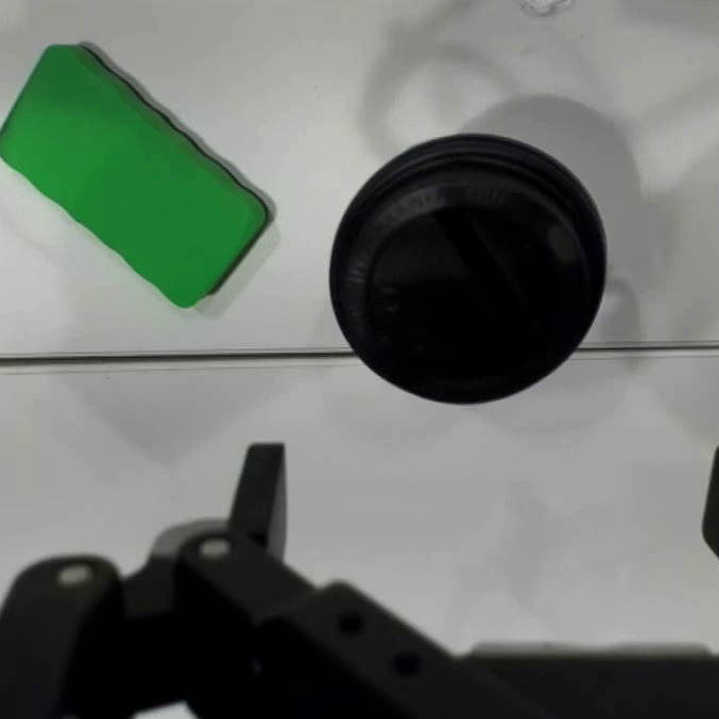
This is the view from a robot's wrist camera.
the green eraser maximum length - 11 centimetres
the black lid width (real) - 7 centimetres
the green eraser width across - 6 centimetres
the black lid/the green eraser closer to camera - the black lid
